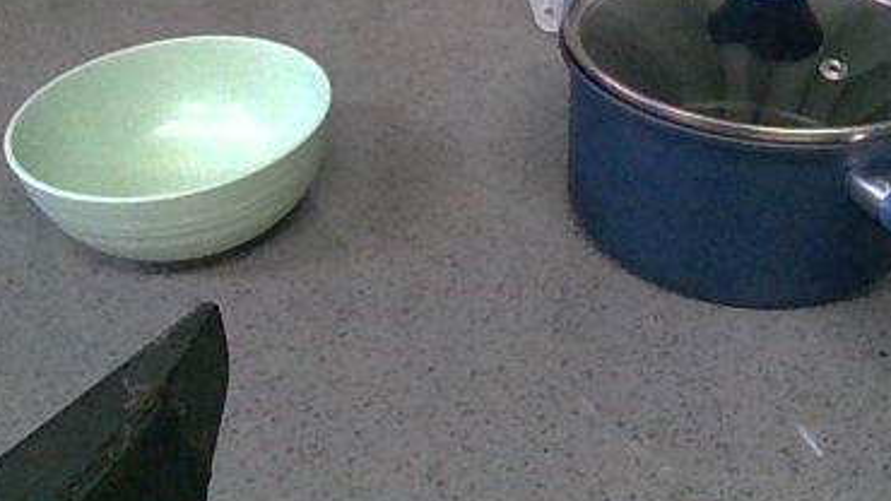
The green bowl is roughly 12.5 cm across.
